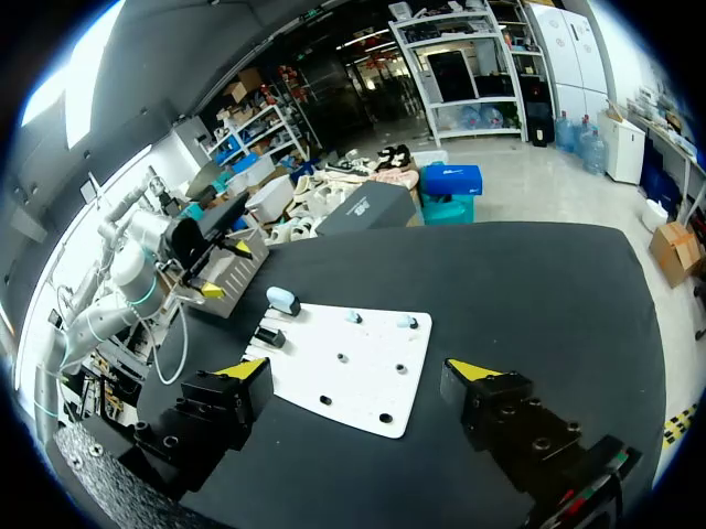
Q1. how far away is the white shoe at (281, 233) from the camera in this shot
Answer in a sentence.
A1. The white shoe at (281, 233) sits 1017 millimeters from the camera.

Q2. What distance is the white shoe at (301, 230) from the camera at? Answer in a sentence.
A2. The white shoe at (301, 230) appears at a camera distance of 983 millimeters.

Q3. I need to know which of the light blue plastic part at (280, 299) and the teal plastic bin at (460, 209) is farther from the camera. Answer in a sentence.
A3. Of the pair the light blue plastic part at (280, 299) and the teal plastic bin at (460, 209), the one farther out is the teal plastic bin.

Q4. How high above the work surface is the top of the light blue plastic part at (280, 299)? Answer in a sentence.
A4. Measured up from the work surface, the highest point of the light blue plastic part at (280, 299) is at 60 millimeters.

